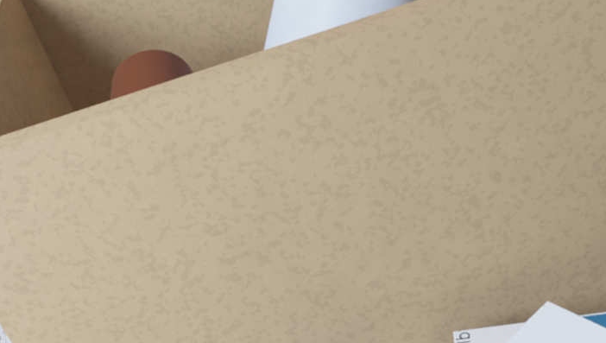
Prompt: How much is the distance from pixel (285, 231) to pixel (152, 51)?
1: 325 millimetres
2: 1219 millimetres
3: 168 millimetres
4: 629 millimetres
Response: 3

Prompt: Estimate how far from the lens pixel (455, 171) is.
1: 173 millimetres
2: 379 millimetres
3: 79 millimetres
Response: 2

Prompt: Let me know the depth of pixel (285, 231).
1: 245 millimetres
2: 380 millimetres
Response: 2

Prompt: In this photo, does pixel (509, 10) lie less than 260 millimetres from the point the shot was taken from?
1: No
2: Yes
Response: 1

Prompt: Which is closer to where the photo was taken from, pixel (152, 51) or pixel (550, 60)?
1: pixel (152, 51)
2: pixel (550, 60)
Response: 2

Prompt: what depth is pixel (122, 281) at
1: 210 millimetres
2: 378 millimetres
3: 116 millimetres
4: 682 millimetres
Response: 2

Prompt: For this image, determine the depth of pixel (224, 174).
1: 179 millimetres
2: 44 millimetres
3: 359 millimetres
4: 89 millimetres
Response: 3

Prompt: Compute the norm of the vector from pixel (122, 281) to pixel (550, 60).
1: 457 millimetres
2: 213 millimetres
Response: 2

